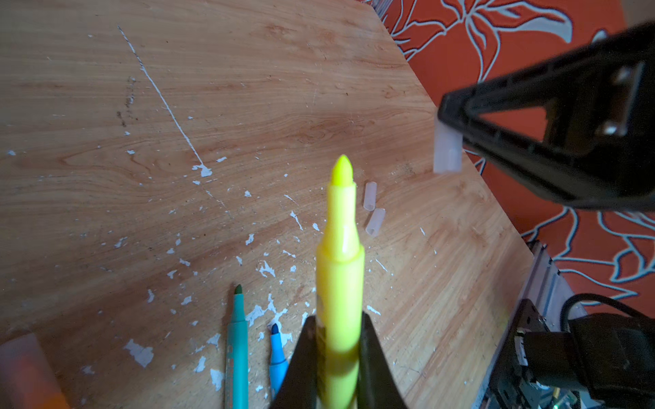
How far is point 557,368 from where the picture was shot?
0.294 meters

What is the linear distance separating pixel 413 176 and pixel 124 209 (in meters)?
0.375

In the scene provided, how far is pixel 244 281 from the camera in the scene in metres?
0.201

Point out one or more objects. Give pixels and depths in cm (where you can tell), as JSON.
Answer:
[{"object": "green pen", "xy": [237, 336], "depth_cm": 17.3}, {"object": "yellow pen", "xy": [339, 255]}]

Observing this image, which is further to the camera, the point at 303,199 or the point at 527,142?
the point at 303,199

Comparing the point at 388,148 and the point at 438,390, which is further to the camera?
the point at 388,148

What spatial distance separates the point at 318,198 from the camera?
0.277 m

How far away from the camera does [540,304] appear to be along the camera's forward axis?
0.434 m

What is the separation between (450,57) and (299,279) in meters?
0.654

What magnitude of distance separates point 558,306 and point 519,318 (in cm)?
18.5

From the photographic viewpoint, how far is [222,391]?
16.5 centimetres

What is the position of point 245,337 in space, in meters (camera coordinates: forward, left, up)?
(0.176, 0.066, -0.101)

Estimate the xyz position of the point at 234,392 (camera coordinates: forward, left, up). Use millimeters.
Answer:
(162, 68, -129)

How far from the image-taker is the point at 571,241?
0.517 meters

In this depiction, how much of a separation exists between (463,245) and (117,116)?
0.475 meters

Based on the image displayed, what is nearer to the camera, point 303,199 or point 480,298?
point 303,199

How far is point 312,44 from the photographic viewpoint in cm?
40.6

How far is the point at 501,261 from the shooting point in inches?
16.82
